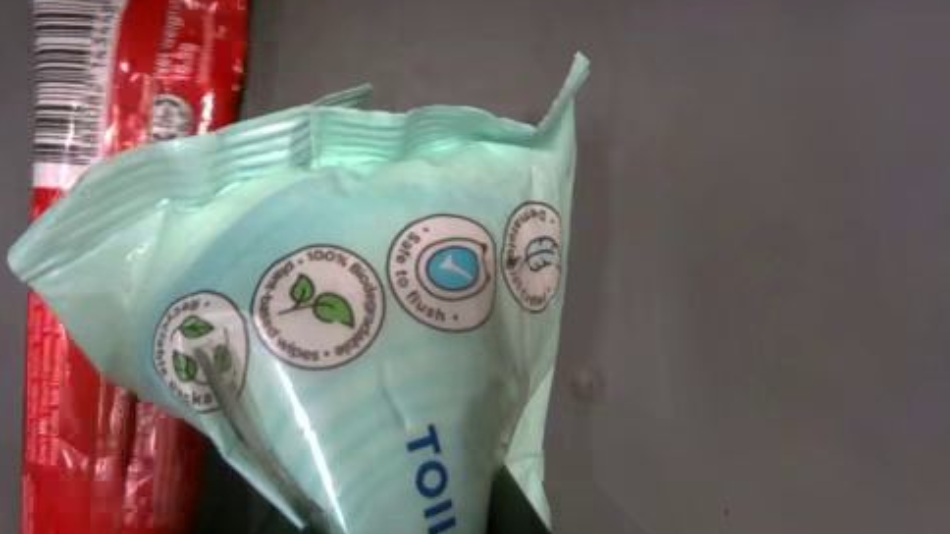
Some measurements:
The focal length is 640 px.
If someone looked at this image through the back of the sheet, on which side of the mint-green wipes pack at pixel (x=364, y=348) would they see the red sachet at pixel (x=71, y=419), left or right?
1. left
2. right
-> 2
If this photo were rotated a quarter turn counterclockwise, would the red sachet at pixel (x=71, y=419) end up below or above the mint-green wipes pack at pixel (x=364, y=348)?
1. above
2. below
-> 2
